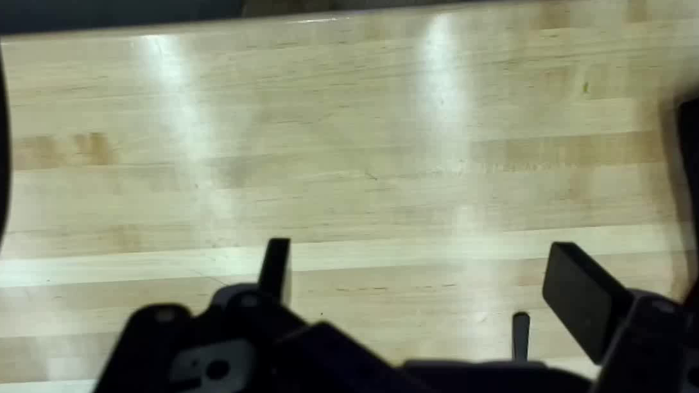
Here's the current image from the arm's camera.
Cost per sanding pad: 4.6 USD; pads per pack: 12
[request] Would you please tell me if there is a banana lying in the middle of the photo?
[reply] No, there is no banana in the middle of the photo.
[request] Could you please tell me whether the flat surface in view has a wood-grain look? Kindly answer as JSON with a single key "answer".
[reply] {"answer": "yes"}
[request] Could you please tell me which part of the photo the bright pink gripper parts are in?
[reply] The gripper parts are actually black rather than bright pink, and they are along the bottom of the photo.
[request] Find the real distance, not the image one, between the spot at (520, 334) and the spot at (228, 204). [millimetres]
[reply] 280
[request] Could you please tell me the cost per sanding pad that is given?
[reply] The given cost per sanding pad is 4.6 USD.
